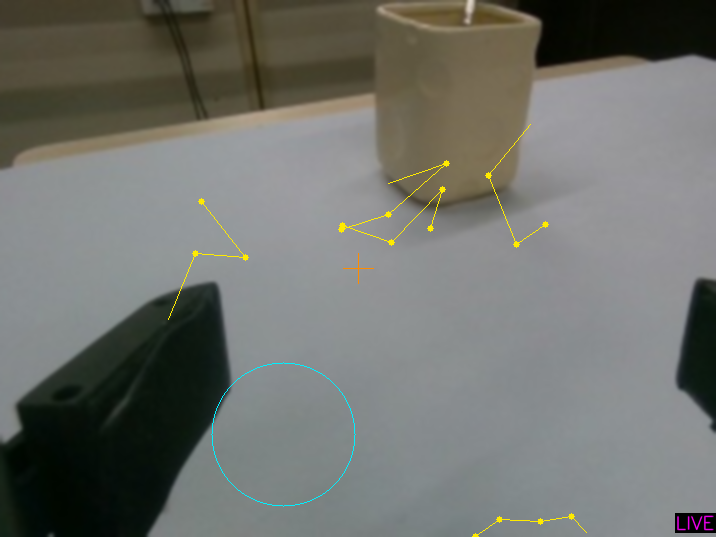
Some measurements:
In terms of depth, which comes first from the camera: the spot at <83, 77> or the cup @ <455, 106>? cup @ <455, 106>
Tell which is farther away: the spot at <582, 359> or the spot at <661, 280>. spot at <661, 280>
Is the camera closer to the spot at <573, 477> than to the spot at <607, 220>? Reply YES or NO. YES
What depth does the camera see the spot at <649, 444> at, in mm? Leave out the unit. 174
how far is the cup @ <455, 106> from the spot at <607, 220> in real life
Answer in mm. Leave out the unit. 125
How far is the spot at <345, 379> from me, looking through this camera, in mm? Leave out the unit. 208
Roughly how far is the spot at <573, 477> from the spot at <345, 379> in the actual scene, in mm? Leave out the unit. 96
